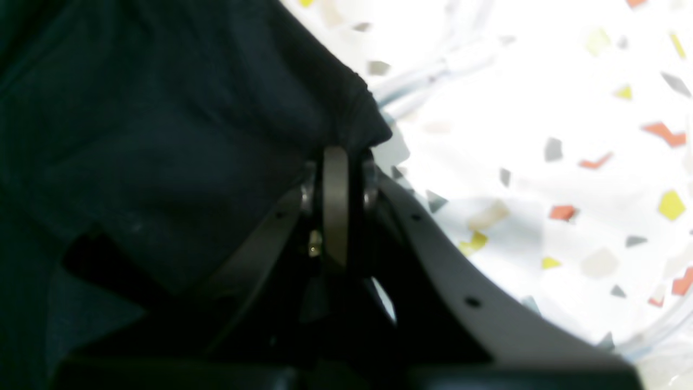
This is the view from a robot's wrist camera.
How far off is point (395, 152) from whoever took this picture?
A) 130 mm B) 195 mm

A

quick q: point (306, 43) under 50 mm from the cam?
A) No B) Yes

A

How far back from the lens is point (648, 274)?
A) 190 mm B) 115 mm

B

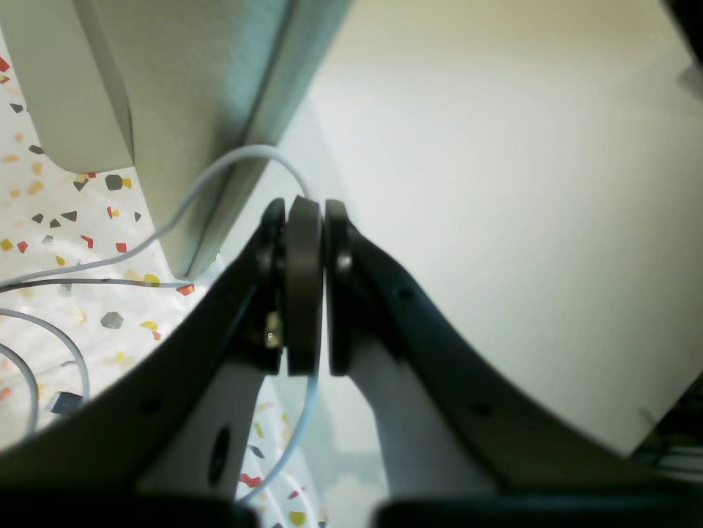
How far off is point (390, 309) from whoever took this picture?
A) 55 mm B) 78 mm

B

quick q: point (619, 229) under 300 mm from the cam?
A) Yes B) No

B

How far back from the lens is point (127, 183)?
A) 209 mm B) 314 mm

B

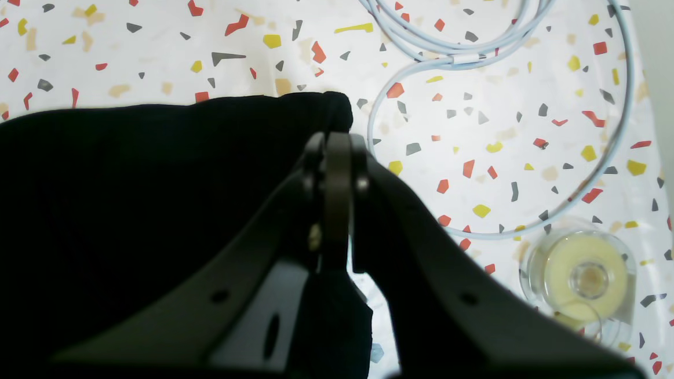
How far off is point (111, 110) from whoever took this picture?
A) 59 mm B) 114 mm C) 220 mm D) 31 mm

C

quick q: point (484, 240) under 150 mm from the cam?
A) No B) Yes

A

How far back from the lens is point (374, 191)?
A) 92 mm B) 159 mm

A

